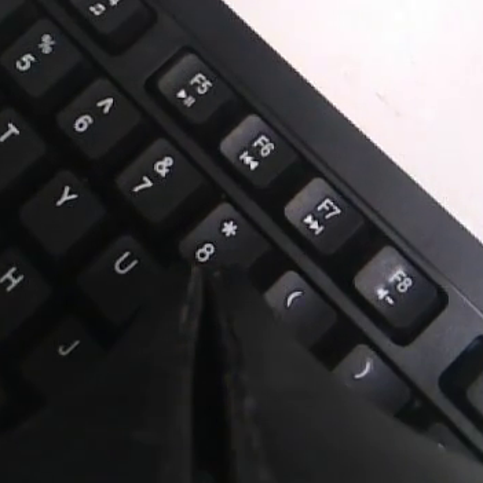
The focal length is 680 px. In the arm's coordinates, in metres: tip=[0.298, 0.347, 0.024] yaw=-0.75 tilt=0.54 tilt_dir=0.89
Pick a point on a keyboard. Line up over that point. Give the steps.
Keyboard: pixel (17, 117)
Spot straight below the gripper: (204, 341)
Error right in the image ~ -0.041 m
Error up in the image ~ 0.045 m
Image right, in the arm's axes = (cos(yaw), sin(yaw)) = (cos(-0.75), sin(-0.75)) = (0.732, -0.682)
Image up, in the arm's axes = (-sin(yaw), cos(yaw)) = (0.682, 0.732)
Move = error right * image right + error up * image up = -0.041 * (0.732, -0.682) + 0.045 * (0.682, 0.732) = (0.001, 0.061) m
New position = tip + move = (0.298, 0.347) + (0.001, 0.061) = (0.299, 0.408) m
Distance to move = sqrt(0.001**2 + 0.061**2) = 0.061 m
Lined up before moving (within 0.02 m)? 0.061 >= 0.02, so no
